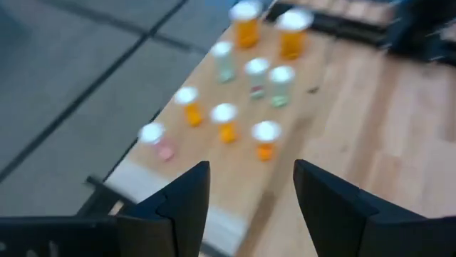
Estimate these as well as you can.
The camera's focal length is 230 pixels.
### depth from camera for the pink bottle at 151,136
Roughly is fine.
28 cm.

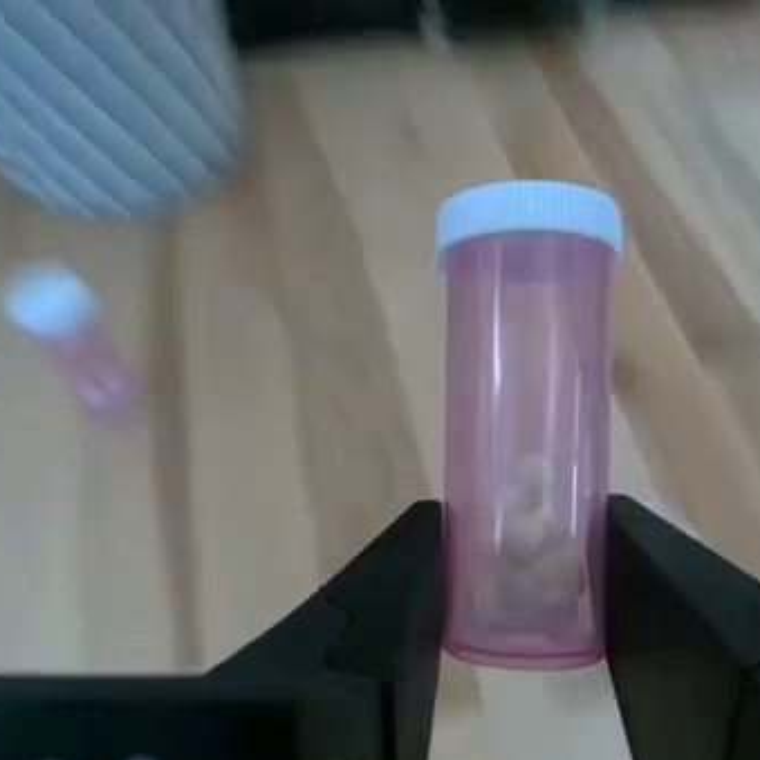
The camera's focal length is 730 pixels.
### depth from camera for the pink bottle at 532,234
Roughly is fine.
10 cm.

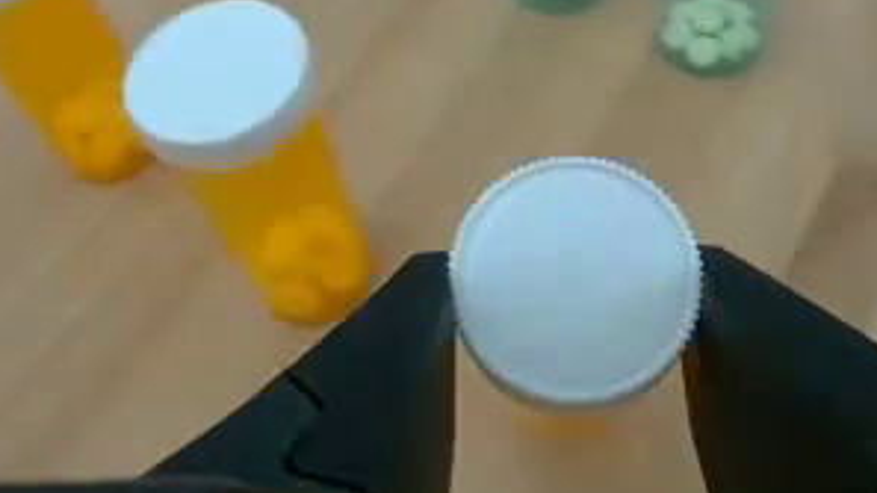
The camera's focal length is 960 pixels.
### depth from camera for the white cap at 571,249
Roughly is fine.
10 cm.

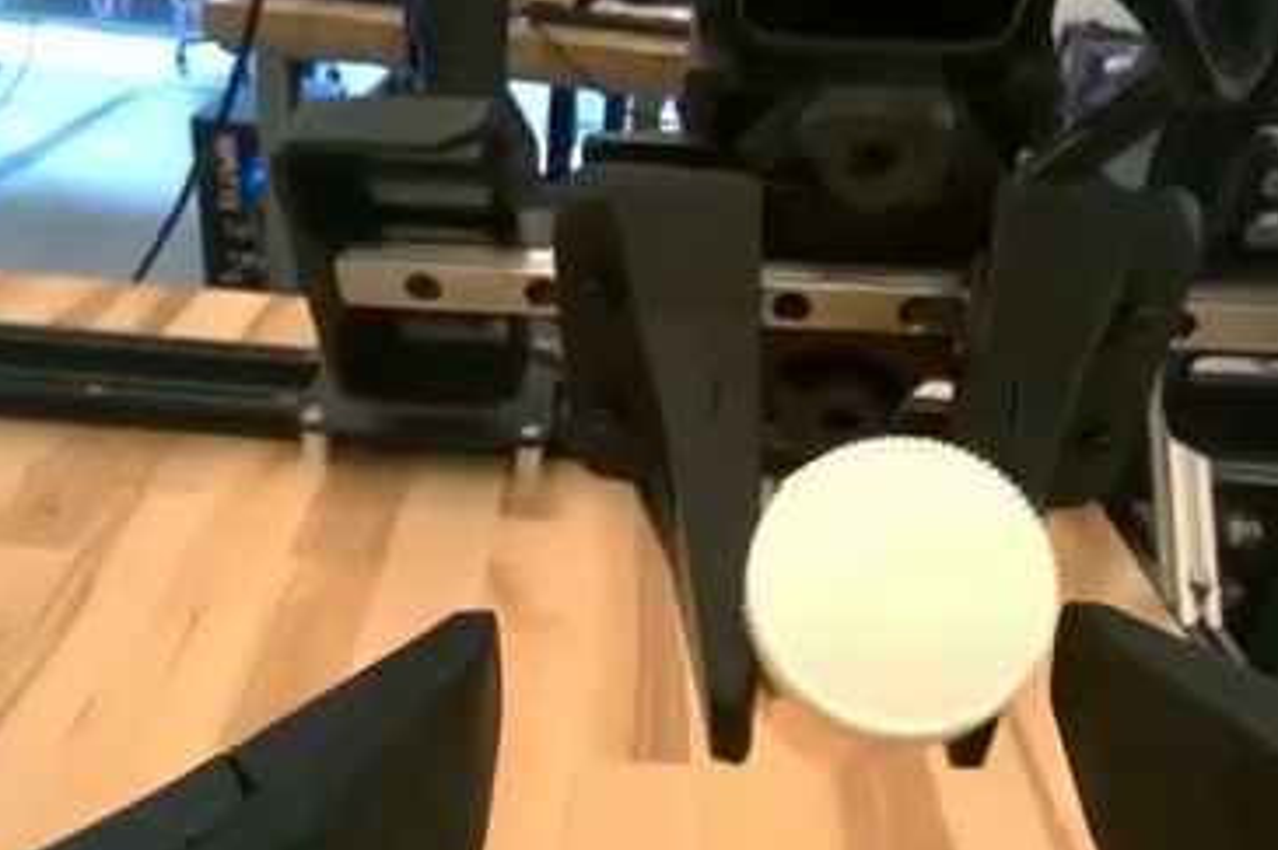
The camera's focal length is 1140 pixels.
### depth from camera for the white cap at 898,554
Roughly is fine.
10 cm.

